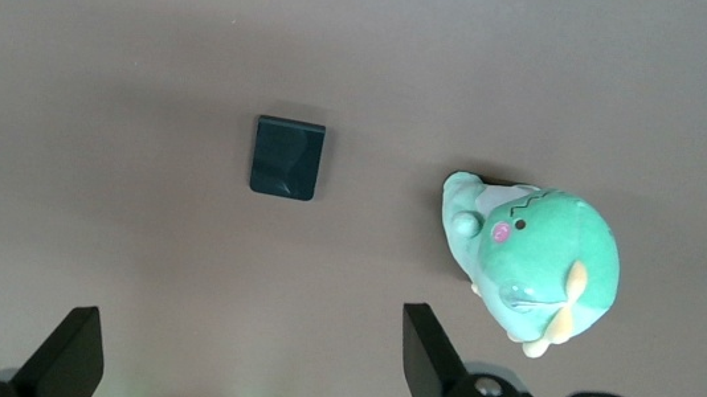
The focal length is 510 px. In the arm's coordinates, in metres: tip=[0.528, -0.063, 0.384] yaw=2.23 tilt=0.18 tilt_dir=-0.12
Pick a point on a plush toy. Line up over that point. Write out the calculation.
Plush toy: at (538, 252)
Spot straight below the gripper: (320, 95)
Gap right in the image ≈ 0.173 m
Gap up in the image ≈ -0.086 m
Image right, in the arm's axes = (cos(yaw), sin(yaw)) = (cos(2.23), sin(2.23)) = (-0.612, 0.790)
Image up, in the arm's axes = (-sin(yaw), cos(yaw)) = (-0.790, -0.612)
Move = gap right × image right + gap up × image up = 0.173 × (-0.612, 0.790) + (-0.086) × (-0.790, -0.612) = (-0.038, 0.189) m
New position = tip + move = (0.528, -0.063) + (-0.038, 0.189) = (0.490, 0.126) m
Distance to move = √((-0.038)² + 0.189²) = 0.193 m
Already lined up (within 0.02 m)? 0.193 ≥ 0.02, so no
